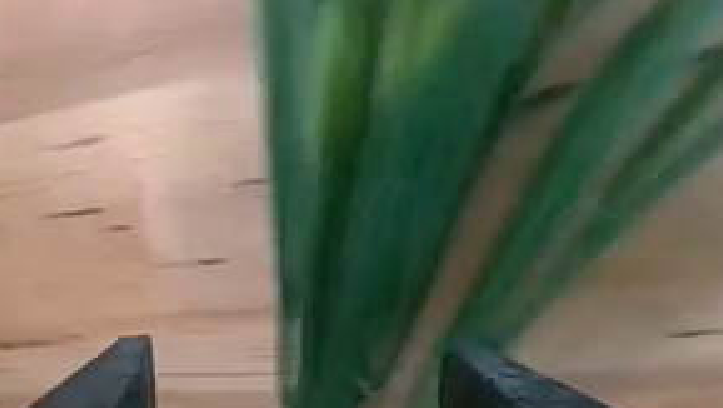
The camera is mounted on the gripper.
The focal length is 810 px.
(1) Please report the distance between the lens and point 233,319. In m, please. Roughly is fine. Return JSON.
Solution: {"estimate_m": 0.15}
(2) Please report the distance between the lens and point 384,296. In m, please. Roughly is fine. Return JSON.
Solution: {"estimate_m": 0.14}
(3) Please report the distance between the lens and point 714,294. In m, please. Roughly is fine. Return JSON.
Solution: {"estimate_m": 0.12}
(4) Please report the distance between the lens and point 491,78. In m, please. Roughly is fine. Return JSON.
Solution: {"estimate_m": 0.13}
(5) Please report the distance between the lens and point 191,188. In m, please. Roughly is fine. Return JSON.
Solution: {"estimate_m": 0.14}
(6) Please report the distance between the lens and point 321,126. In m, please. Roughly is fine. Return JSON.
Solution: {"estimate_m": 0.13}
